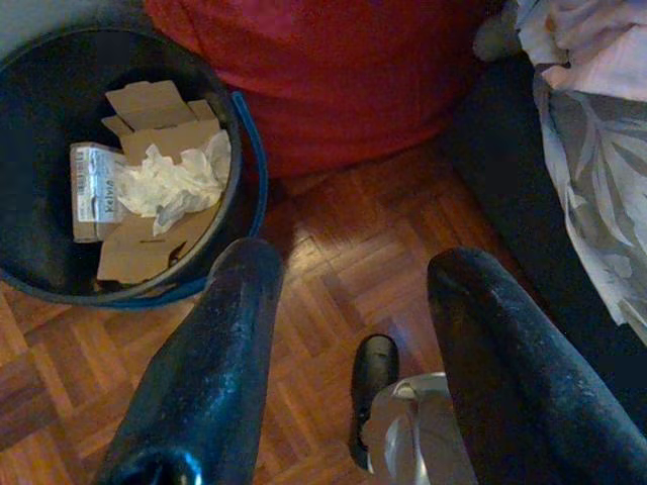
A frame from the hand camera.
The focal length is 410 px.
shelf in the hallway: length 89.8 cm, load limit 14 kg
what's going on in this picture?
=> two dark gripper fingers reach over a wooden floor, with a dark bin holding cardboard and crumpled paper on the left, something red at the top, and patterned fabric on the right.
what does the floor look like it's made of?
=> it looks like it's made of wood, laid in a parquet pattern.
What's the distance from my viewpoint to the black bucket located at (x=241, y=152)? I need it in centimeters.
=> 41.4 cm
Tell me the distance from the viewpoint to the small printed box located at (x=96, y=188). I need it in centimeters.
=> 53.6 cm
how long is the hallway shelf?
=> the hallway shelf is 89.8 cm long.
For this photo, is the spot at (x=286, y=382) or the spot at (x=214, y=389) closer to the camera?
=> the spot at (x=214, y=389)
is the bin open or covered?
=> open at the top
